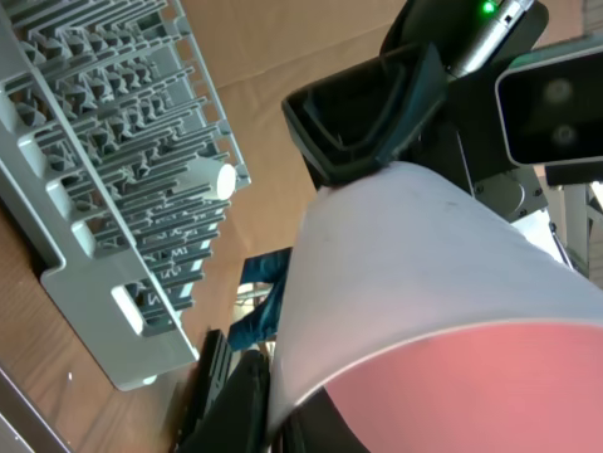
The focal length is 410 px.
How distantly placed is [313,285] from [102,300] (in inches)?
13.41

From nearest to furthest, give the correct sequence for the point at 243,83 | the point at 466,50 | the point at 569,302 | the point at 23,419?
the point at 569,302 → the point at 466,50 → the point at 23,419 → the point at 243,83

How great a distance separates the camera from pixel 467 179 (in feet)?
0.618

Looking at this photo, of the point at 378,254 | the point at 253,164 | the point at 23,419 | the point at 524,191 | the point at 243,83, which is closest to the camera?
the point at 378,254

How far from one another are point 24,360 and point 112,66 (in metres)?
0.403

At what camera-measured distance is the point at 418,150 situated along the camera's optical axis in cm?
18.9

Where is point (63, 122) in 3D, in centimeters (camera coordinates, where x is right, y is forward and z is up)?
(-18.2, 29.6, 7.9)

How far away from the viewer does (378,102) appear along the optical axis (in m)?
0.159

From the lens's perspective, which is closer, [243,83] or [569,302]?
[569,302]

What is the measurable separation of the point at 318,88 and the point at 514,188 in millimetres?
153

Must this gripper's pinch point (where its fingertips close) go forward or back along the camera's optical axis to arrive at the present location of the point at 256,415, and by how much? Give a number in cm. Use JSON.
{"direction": "back", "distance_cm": 2.6}

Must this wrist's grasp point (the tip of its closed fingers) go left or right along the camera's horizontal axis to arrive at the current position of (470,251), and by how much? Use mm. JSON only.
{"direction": "right", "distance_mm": 42}

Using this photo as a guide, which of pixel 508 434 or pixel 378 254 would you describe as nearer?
pixel 378 254

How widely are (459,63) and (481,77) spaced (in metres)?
0.057

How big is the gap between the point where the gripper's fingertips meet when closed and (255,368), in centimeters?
1.3

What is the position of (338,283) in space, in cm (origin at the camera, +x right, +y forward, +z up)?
(0.8, 8.8, -1.2)

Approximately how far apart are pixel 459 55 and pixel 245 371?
0.213 meters

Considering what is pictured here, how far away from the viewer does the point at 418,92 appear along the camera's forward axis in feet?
0.473

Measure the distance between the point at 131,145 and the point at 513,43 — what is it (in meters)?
0.458

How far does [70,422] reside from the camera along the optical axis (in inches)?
13.81

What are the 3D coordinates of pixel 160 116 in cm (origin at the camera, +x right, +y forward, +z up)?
(-22.8, 64.0, 17.7)

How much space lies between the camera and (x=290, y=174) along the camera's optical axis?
92.6 cm

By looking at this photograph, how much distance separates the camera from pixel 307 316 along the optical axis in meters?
0.086

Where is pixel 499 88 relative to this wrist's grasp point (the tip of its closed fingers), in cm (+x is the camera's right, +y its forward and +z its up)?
(9.1, 8.1, 9.1)

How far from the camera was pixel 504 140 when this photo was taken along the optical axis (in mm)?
181

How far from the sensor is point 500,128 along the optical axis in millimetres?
180

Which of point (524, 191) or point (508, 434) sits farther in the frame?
point (524, 191)
